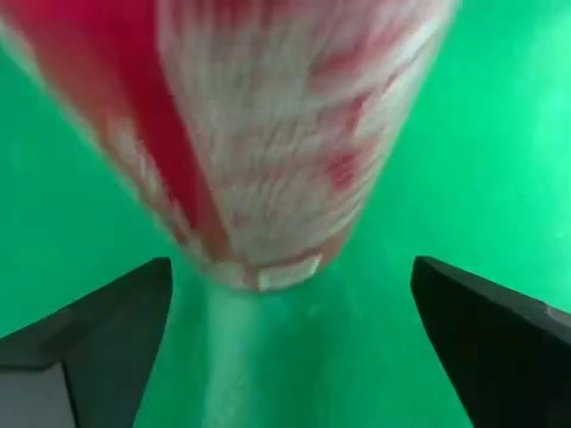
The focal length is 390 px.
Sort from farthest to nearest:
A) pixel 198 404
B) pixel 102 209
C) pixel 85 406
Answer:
pixel 102 209 → pixel 198 404 → pixel 85 406

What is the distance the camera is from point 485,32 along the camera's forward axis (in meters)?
0.18

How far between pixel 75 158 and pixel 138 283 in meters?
0.09

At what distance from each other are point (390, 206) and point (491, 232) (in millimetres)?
36

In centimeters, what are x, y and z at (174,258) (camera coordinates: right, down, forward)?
(-3.9, 1.5, 13.3)

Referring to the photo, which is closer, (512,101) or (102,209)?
(102,209)

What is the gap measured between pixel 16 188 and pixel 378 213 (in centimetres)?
13.7

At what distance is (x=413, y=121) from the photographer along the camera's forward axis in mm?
159

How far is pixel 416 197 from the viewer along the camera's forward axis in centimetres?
14.5

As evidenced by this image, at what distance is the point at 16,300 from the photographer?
125 millimetres

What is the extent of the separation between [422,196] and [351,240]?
33 millimetres

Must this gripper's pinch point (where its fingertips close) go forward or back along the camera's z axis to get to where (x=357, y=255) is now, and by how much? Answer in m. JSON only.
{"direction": "forward", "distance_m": 0.026}

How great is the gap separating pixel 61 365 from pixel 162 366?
0.07 metres

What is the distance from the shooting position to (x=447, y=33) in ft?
0.59

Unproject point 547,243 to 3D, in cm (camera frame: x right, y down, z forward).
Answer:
(9.2, 1.0, 14.0)

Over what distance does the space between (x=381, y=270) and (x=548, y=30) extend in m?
0.14

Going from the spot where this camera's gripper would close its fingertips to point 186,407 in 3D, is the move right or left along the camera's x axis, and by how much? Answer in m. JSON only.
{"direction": "left", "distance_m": 0.034}

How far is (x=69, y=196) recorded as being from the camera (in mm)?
141

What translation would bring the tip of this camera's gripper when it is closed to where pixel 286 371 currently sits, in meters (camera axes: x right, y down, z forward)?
(-0.004, 0.031, 0.010)

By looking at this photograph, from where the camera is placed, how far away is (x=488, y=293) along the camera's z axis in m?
0.08

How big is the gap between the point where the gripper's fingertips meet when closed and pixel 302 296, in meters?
0.02

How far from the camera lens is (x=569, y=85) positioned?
0.555 feet

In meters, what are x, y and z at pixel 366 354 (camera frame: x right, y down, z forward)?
(0.025, 0.044, 0.122)

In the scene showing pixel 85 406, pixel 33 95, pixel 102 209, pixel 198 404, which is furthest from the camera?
pixel 33 95

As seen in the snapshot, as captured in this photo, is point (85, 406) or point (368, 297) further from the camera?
point (368, 297)

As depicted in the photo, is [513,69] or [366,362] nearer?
[366,362]

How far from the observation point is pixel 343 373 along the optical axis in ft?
0.39
